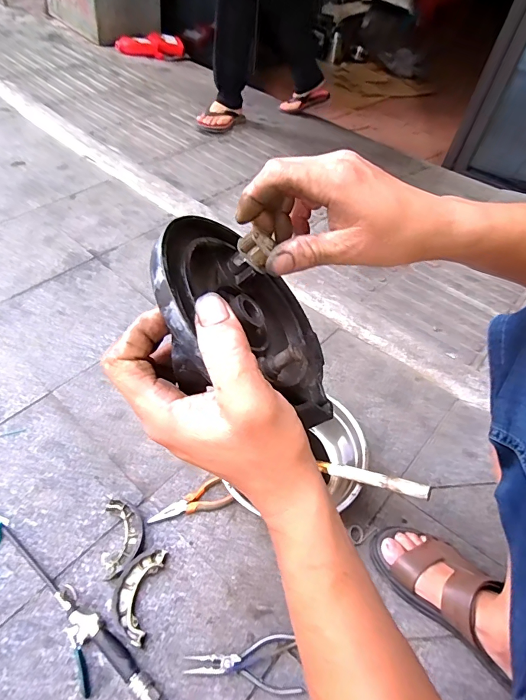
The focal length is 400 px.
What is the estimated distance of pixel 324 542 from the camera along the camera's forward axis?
225 millimetres

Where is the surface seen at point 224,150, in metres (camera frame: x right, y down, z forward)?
(-0.139, -0.717, 1.441)

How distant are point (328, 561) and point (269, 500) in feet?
0.162

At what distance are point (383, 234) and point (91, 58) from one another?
2182mm

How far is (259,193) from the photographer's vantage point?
27.2cm

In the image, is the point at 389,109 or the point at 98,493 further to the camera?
the point at 389,109

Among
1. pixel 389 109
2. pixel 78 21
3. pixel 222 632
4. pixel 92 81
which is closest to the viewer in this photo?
pixel 222 632

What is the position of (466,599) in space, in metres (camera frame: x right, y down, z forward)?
(0.263, 0.325, 0.520)

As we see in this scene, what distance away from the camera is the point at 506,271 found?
320 mm

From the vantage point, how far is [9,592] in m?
0.570

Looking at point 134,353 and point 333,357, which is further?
point 333,357

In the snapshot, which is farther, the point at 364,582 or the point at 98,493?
the point at 98,493

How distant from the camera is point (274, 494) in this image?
0.217 m

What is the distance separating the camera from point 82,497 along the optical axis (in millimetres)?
664

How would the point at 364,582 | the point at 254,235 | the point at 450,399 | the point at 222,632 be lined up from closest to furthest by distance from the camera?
the point at 364,582
the point at 254,235
the point at 222,632
the point at 450,399

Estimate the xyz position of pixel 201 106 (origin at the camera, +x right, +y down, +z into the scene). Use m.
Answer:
(-0.251, -0.991, 1.630)

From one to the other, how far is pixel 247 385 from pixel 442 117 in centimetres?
259.2

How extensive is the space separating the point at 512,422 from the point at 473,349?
0.633 metres

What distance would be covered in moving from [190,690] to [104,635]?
0.132 m

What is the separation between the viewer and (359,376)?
87.0 centimetres

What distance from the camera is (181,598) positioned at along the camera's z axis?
58.0 cm

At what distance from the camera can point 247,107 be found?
5.819 feet

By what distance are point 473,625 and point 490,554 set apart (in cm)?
16.0
